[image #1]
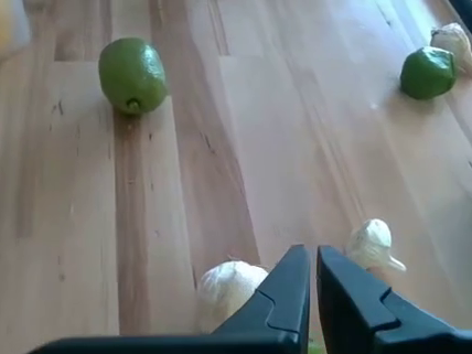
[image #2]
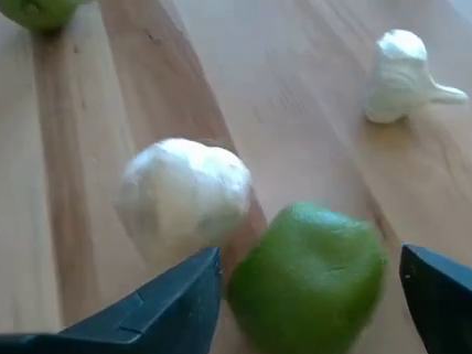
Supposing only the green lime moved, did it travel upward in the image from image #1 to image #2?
no
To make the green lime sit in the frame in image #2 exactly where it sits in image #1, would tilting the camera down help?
yes
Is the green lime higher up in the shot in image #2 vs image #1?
no
